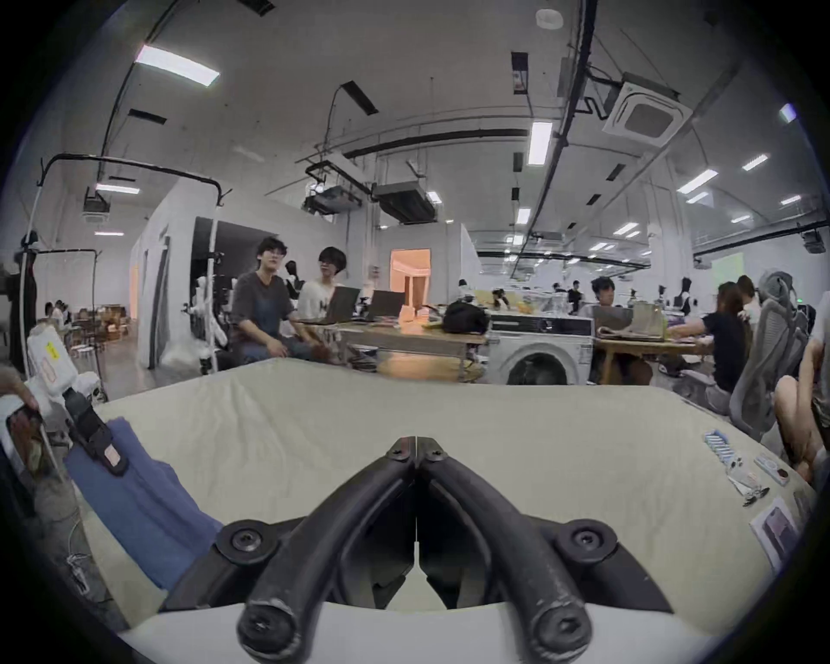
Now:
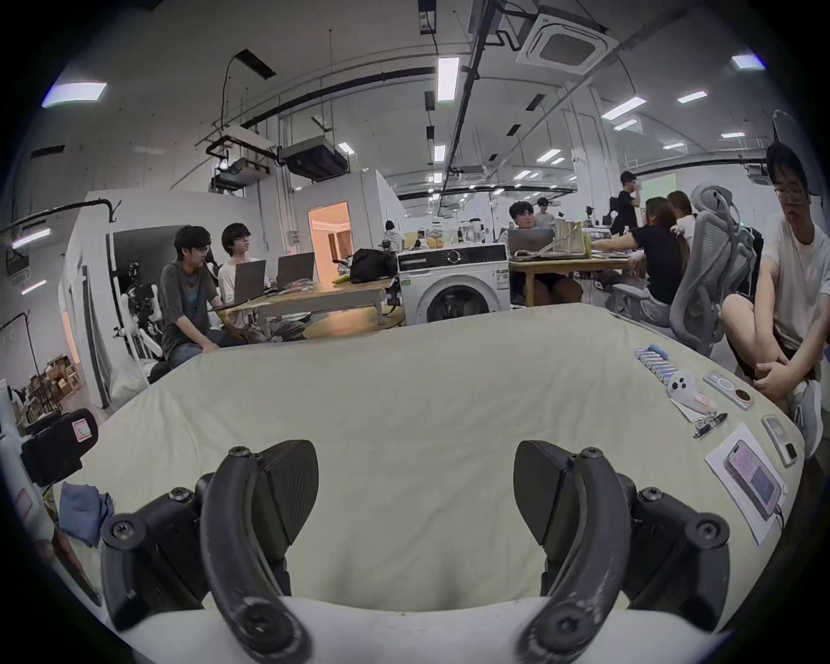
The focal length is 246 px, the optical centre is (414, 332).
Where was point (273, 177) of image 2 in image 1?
[364, 211]
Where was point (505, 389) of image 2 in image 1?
[598, 457]
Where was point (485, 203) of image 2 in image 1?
[558, 271]
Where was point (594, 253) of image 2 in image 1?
[669, 337]
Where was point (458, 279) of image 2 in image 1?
[543, 347]
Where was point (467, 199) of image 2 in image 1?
[542, 264]
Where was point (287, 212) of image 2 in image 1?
[371, 246]
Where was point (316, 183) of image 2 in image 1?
[403, 225]
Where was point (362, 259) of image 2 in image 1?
[458, 311]
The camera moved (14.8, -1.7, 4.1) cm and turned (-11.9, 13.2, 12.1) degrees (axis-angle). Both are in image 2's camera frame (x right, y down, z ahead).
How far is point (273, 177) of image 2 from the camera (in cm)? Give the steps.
In image 1: (364, 211)
Lens distortion: too large to triangulate
Estimated depth ≈ 464.6 cm
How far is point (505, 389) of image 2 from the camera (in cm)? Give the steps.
In image 1: (598, 457)
Lens distortion: too large to triangulate
Estimated depth ≈ 46.9 cm
